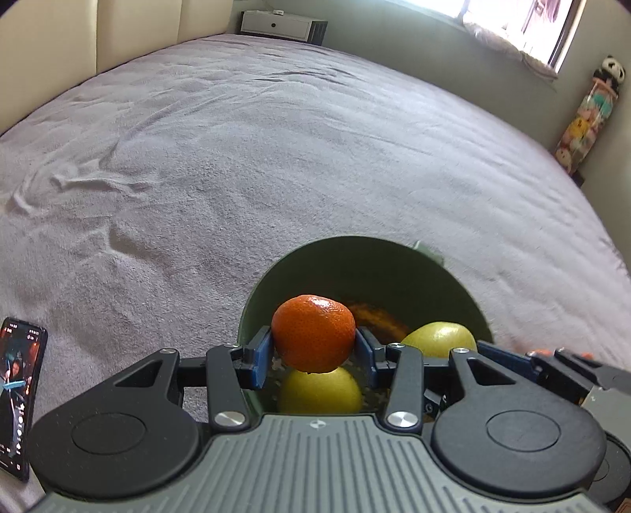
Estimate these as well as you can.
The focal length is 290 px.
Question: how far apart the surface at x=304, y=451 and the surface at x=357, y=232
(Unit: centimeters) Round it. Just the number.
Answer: 31

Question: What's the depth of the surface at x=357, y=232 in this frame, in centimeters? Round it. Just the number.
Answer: 35

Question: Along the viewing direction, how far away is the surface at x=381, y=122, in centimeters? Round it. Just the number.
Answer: 61

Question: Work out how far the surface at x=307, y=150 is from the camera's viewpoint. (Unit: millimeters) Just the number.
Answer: 453

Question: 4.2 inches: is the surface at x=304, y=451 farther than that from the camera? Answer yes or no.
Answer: No

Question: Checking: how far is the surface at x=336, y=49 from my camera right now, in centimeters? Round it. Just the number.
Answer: 166

